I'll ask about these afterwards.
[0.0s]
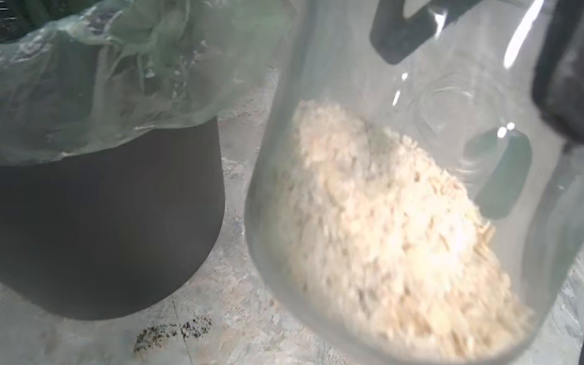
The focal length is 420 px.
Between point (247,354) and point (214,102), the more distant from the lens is point (247,354).
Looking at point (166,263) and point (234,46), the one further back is point (166,263).
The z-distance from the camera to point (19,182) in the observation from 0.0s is 17.4cm.
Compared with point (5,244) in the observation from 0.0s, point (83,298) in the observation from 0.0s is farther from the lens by 7.9cm.
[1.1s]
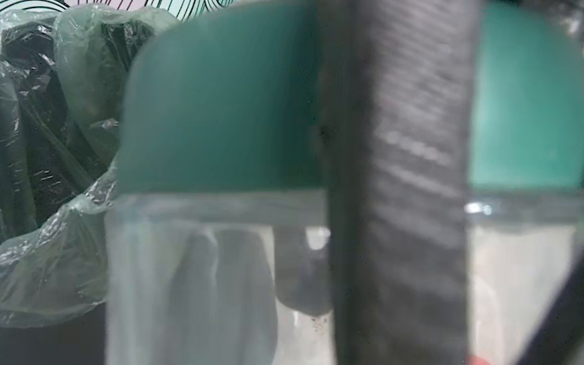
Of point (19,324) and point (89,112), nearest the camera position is point (19,324).
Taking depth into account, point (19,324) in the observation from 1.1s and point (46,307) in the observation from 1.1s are 1.2cm apart.
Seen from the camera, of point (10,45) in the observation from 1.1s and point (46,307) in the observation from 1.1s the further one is point (10,45) in the observation from 1.1s.
